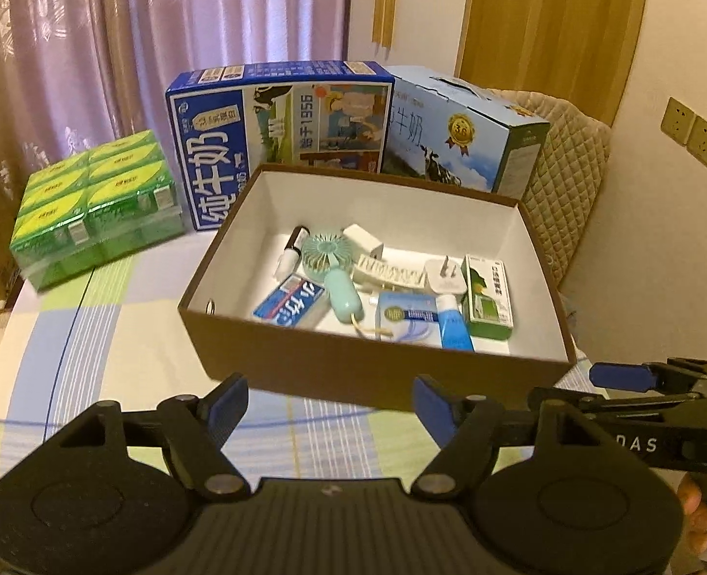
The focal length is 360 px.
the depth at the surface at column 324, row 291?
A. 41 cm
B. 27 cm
A
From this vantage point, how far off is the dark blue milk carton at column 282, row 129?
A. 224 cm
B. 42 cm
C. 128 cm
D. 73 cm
B
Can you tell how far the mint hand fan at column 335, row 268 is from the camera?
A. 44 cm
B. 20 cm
A
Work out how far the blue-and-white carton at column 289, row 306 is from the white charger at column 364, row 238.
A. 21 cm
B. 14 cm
B
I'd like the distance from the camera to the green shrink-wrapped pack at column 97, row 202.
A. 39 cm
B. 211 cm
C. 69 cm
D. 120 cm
A
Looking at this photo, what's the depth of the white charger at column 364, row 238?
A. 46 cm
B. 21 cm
A
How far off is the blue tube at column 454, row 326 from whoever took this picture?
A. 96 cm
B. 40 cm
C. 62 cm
B
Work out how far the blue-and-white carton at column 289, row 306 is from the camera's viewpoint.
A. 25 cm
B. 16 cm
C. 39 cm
C
